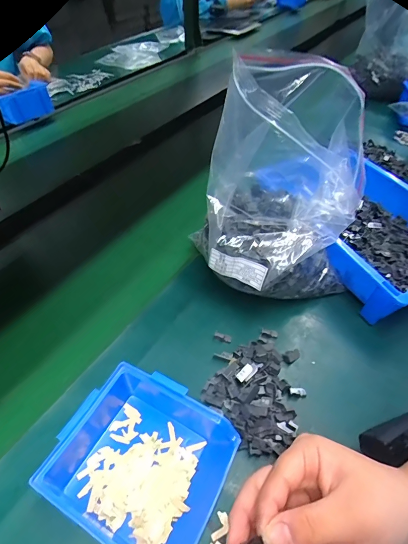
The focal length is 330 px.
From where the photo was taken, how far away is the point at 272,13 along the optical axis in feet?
6.166

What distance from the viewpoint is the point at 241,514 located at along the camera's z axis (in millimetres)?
221

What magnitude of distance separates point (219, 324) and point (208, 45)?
1.559 metres

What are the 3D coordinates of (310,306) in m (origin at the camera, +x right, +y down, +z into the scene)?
(0.150, 0.049, 0.465)

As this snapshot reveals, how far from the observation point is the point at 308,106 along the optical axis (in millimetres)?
399

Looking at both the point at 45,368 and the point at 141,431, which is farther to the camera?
the point at 45,368

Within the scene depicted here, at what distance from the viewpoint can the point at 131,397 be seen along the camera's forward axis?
0.367 m

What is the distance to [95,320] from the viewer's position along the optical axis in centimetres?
57.4

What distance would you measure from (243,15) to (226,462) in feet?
6.559

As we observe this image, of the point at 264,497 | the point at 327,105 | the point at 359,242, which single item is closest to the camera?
the point at 264,497

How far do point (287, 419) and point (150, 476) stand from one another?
15.1 centimetres

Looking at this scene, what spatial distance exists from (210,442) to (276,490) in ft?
0.425

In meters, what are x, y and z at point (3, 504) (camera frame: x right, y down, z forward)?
(-0.181, 0.210, 0.297)

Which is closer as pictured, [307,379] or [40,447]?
[40,447]

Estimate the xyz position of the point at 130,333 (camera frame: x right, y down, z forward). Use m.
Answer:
(-0.096, 0.079, 0.428)

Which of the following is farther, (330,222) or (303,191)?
(303,191)

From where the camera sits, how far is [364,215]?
1.843ft

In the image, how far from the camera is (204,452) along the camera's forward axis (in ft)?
1.084

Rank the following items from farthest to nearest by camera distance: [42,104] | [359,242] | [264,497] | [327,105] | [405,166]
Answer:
[42,104], [405,166], [359,242], [327,105], [264,497]

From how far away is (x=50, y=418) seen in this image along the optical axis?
1.147ft

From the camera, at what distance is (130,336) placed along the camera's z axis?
0.426 m

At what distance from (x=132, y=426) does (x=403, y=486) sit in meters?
0.246

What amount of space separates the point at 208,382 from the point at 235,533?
0.170 metres
